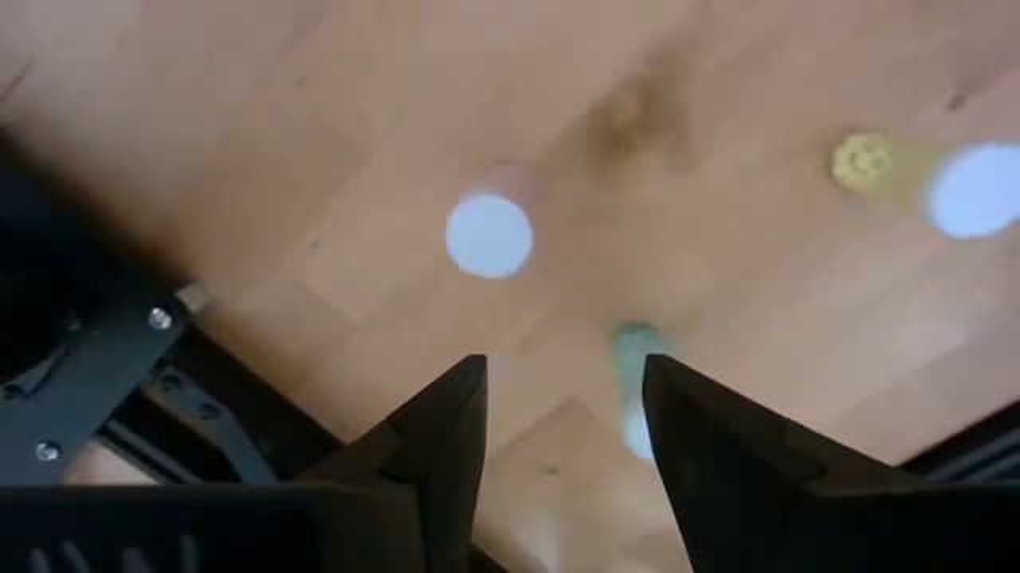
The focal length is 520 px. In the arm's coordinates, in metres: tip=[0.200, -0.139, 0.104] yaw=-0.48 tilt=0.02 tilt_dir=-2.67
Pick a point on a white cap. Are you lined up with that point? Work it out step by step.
White cap: pixel (490, 237)
Spot straight below the gripper: (543, 237)
Offset right in the image ≈ -0.019 m
Offset up in the image ≈ 0.016 m
Image right, in the arm's axes = (cos(yaw), sin(yaw)) = (cos(-0.48), sin(-0.48)) = (0.887, -0.462)
Image up, in the arm's axes = (-sin(yaw), cos(yaw)) = (0.462, 0.887)
Move = offset right × image right + offset up × image up = -0.019 × (0.887, -0.462) + 0.016 × (0.462, 0.887) = (-0.009, 0.023) m
Target = tip + move = (0.200, -0.139) + (-0.009, 0.023) = (0.191, -0.116) m
Distance to move = √((-0.009)² + 0.023²) = 0.025 m
Lined up (within 0.02 m)? 0.025 ≥ 0.02, so no
